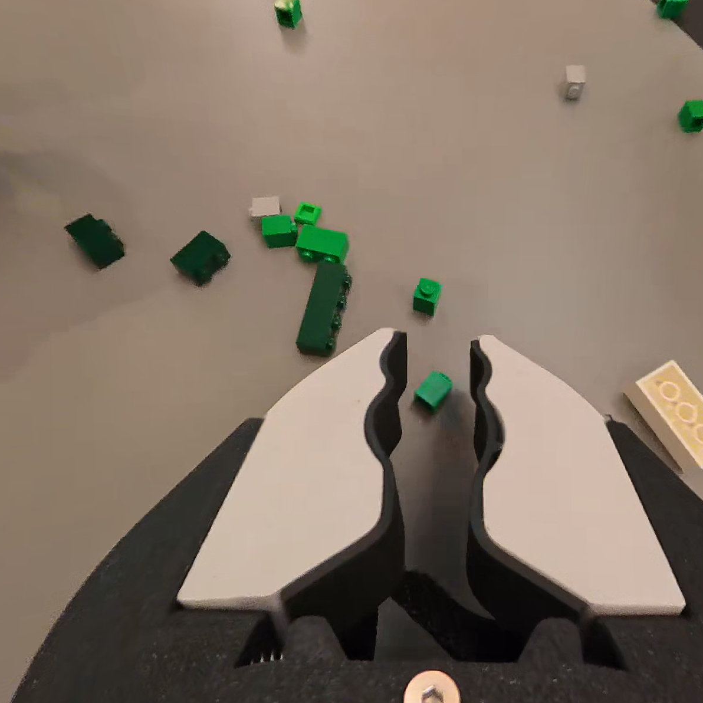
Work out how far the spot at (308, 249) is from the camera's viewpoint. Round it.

about 0.17 m

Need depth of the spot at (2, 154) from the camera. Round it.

about 0.21 m

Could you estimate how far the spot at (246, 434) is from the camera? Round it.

about 0.09 m

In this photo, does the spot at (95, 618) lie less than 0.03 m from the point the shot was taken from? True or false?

false

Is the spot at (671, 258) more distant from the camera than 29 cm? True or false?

false

